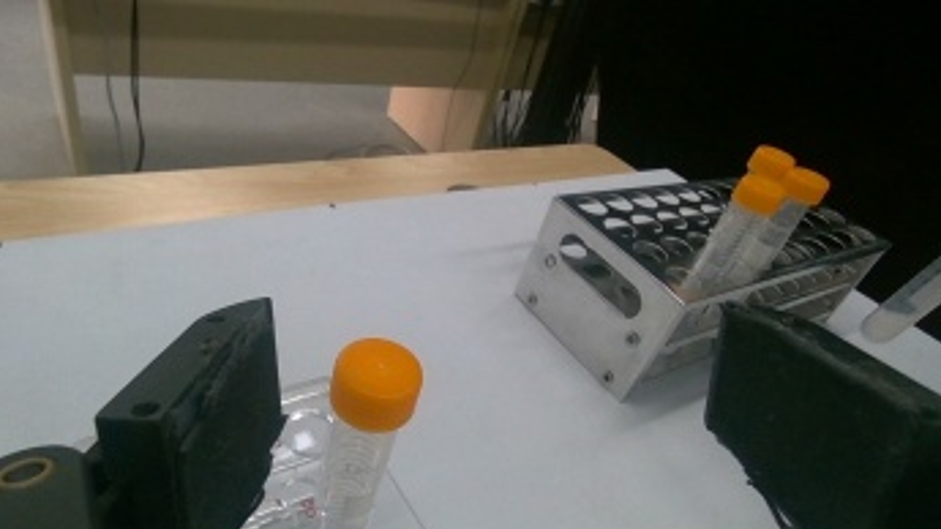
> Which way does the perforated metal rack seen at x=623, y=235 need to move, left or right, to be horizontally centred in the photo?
left
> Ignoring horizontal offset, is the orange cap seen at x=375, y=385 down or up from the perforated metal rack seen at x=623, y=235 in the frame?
down
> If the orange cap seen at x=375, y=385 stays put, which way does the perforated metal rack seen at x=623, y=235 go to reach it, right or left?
left
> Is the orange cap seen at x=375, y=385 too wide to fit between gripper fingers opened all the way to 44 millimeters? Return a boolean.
false
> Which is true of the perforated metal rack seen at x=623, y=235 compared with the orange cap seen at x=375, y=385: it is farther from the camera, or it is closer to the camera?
farther
